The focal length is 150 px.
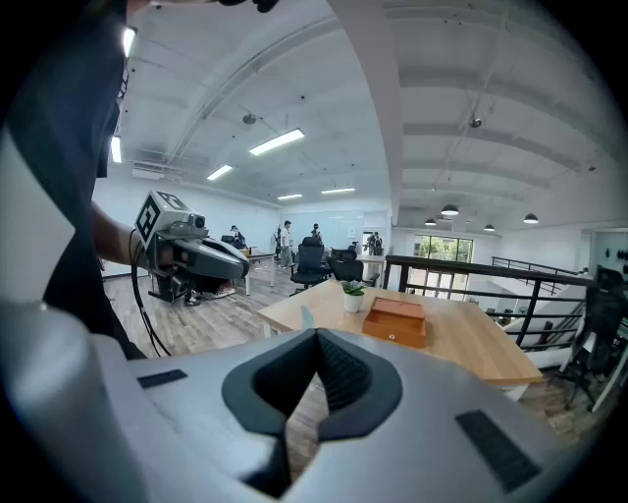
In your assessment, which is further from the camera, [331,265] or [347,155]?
[347,155]

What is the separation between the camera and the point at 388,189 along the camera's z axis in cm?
523.7

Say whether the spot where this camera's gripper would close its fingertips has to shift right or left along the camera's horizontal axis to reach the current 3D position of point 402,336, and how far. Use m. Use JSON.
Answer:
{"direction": "right", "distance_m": 0.333}

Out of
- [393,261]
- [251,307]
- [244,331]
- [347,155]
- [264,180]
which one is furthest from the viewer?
[264,180]

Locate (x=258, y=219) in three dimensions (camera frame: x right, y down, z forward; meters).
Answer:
(-2.394, -1.434, 5.889)

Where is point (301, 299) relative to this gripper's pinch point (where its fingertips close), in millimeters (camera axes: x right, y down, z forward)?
(-81, 229, 792)

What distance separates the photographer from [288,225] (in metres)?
5.358

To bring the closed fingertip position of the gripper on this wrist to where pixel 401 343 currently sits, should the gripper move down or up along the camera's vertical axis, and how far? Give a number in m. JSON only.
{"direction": "down", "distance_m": 0.285}

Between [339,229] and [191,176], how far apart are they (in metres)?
5.698

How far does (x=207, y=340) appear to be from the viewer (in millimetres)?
1334

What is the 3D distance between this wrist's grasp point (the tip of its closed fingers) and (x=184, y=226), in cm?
21.3

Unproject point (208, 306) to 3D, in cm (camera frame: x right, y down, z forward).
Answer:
(-180.2, 87.6, 209.9)

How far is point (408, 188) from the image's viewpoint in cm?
473.5

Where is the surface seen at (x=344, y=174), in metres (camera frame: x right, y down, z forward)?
(1.083, -2.960, 5.082)

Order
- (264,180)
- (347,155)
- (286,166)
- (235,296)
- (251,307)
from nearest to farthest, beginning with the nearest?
1. (251,307)
2. (235,296)
3. (347,155)
4. (286,166)
5. (264,180)

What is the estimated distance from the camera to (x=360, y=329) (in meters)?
0.583

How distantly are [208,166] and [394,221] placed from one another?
296.87 inches

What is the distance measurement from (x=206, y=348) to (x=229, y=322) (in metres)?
0.551

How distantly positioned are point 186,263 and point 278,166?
218.18 inches

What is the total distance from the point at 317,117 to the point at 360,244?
4.591 meters

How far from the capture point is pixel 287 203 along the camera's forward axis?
21.489ft

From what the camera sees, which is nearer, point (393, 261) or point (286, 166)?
point (393, 261)

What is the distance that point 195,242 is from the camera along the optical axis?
17.8 centimetres

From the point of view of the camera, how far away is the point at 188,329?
1.421 meters

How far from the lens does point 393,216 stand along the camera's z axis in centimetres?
527.6

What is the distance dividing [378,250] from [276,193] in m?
5.138

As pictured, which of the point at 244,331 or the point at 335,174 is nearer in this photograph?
the point at 244,331
